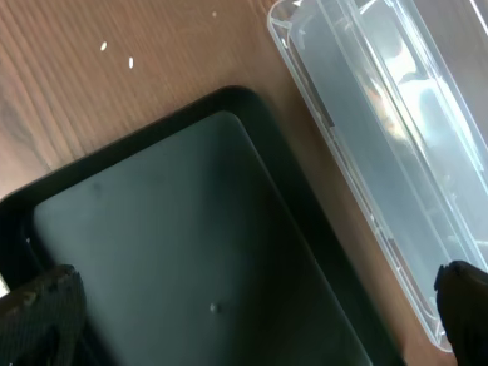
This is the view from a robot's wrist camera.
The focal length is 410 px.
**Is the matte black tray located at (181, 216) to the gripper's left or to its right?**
left

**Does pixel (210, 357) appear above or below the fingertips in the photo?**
below

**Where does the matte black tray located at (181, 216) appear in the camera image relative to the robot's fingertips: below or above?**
above

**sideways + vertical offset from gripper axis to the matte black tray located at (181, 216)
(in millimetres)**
left: 54 and down: 105

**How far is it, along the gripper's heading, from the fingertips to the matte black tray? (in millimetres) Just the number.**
168

